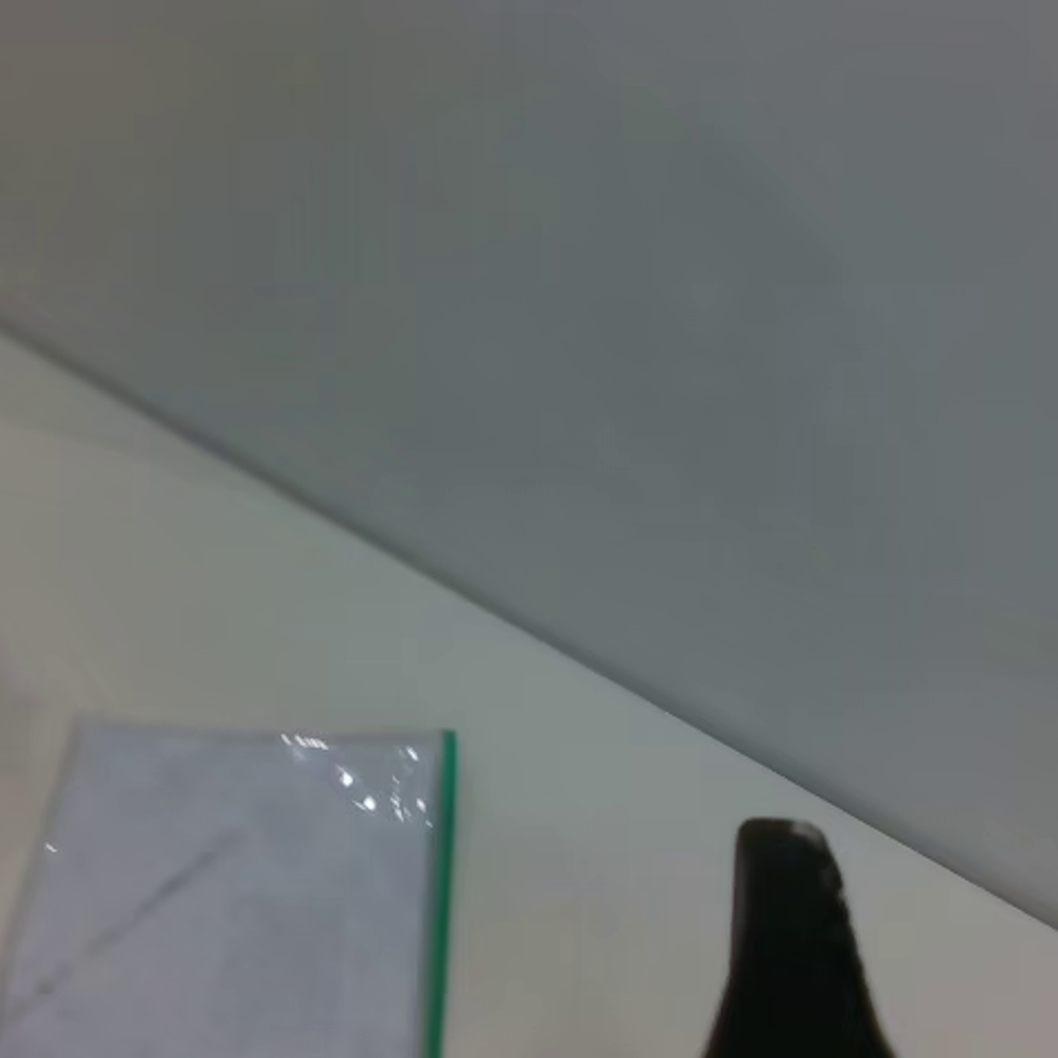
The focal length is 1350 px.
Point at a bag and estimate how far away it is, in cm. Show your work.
Position in the image: (229, 910)
Edges: (23, 890), (444, 907)
Apparent size = sqrt((444 - 23)**2 + (907 - 890)**2) = 421 px
Actual size ~ 23.1 cm
Distance = focal length * actual size / apparent size = 1350 * 23.1 / 421 = 74.1 cm
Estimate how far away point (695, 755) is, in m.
0.899
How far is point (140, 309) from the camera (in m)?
0.916
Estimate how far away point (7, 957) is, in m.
0.716
